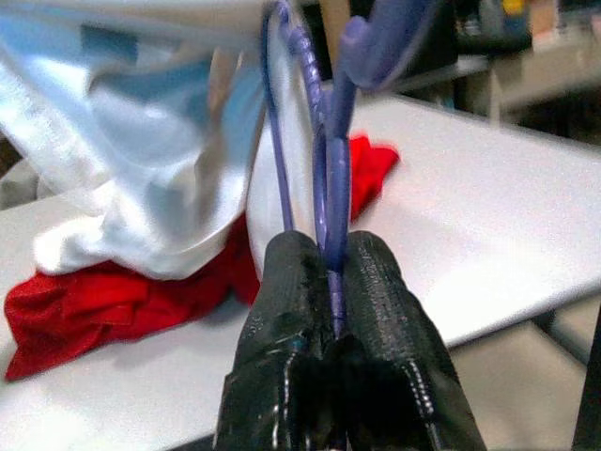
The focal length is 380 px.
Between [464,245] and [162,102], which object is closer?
[162,102]

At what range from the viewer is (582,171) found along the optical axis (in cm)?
42.4

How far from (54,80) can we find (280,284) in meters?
0.214

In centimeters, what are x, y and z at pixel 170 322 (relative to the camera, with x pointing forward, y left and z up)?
(33.4, 11.5, -8.8)

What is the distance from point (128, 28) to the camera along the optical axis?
0.203m

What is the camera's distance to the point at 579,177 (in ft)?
1.362

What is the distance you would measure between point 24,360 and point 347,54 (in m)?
0.398

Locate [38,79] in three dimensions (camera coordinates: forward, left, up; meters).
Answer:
(0.213, 0.147, 0.080)

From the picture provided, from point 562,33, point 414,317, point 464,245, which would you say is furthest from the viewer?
point 562,33

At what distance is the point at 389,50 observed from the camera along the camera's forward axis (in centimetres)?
5.5

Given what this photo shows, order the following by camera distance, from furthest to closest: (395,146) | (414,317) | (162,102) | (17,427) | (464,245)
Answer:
(395,146) → (464,245) → (17,427) → (162,102) → (414,317)

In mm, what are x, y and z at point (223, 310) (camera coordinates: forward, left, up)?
(336, 69, -78)

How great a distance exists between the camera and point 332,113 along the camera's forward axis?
73 millimetres

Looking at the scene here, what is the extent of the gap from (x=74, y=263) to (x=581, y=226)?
0.447 meters

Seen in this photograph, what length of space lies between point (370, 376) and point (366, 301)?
1.3 centimetres

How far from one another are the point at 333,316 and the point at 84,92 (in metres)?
0.211

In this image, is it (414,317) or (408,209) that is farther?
(408,209)

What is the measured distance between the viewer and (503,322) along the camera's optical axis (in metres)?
0.271

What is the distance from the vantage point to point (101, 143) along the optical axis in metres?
0.230

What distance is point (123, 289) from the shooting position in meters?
0.331

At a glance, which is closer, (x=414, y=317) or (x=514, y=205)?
(x=414, y=317)

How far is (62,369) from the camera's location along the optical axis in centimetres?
32.2

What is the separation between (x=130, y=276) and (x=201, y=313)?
70mm
